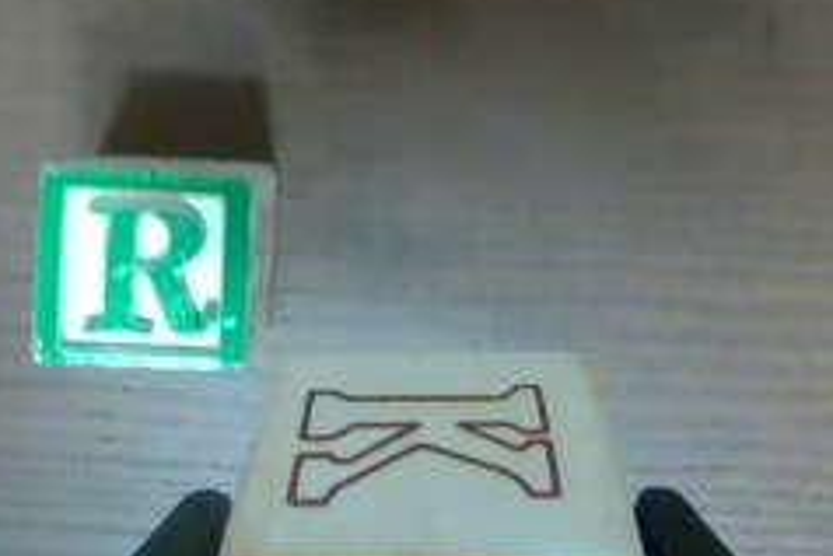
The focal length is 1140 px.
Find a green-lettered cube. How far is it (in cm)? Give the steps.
Location: (148, 225)
Edge pixels: (149, 366), (159, 163)
Span in pixels = √((159 − 149)² + (366 − 163)²) = 203 px
True span ≈ 2.8 cm
Distance from the camera = focal length × true span / span in pixels = 1140 × 2.8 / 203 = 15.7 cm
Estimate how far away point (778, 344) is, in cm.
19.1
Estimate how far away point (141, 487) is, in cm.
19.0
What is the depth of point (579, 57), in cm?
18.9
